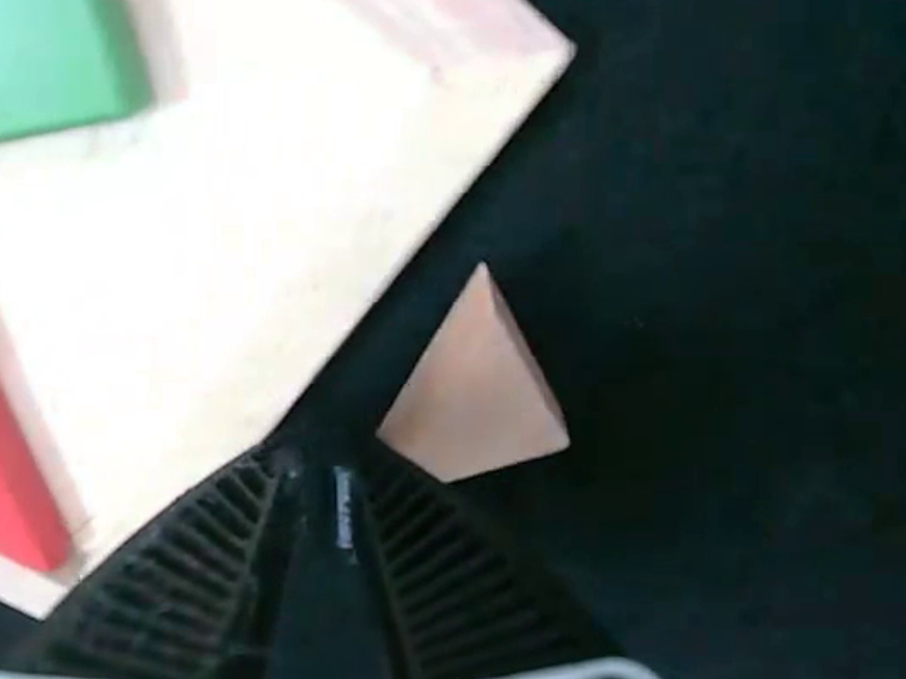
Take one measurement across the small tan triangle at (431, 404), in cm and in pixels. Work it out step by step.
True size ≈ 2.6 cm
Edge pixels: (377, 433), (531, 352)
Apparent size = √((531 − 377)² + (433 − 352)²) = 174 px
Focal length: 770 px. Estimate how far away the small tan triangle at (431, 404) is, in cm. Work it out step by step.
Distance from the camera = focal length × true size ÷ apparent size = 770 × 2.6 ÷ 174 = 11.5 cm
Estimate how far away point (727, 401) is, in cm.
11.3
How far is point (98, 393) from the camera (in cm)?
11.5
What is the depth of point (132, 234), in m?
0.103
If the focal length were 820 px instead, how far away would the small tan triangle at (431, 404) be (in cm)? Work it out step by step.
Distance from the camera = focal length × true size ÷ apparent size = 820 × 2.6 ÷ 174 = 12.3 cm
